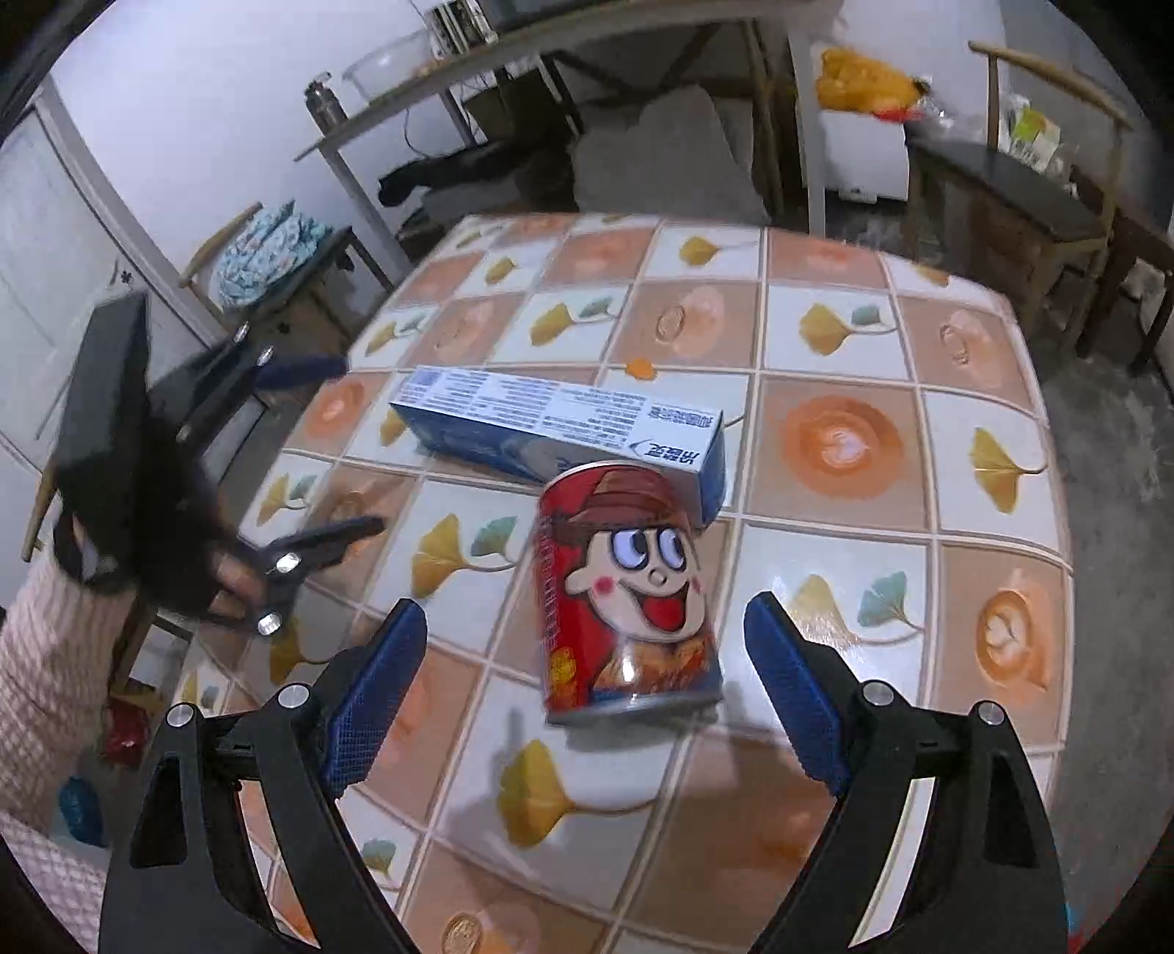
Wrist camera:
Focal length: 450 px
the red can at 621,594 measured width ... 6 cm.
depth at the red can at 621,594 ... 14 cm.
